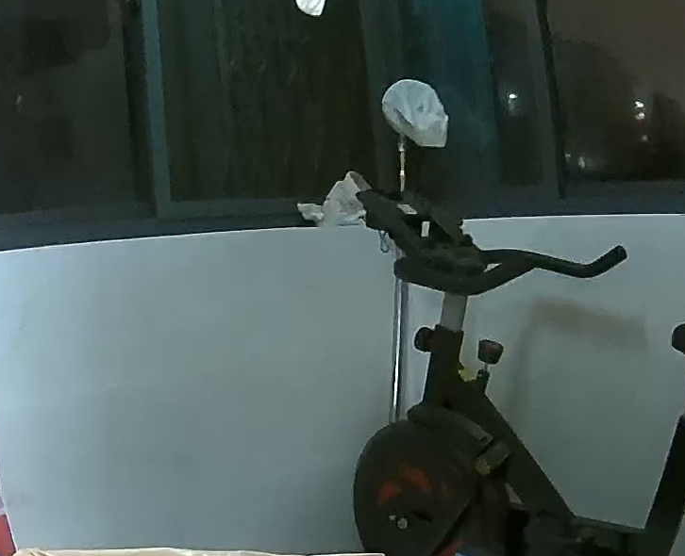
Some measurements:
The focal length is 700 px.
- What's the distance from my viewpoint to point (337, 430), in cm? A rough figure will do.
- 175 cm
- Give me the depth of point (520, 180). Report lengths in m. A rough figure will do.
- 1.79 m
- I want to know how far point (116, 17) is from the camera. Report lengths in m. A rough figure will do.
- 1.55 m
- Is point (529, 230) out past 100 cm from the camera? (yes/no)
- yes
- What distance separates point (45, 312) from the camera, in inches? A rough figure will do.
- 50 in
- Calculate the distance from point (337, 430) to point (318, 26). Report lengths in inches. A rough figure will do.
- 44 in
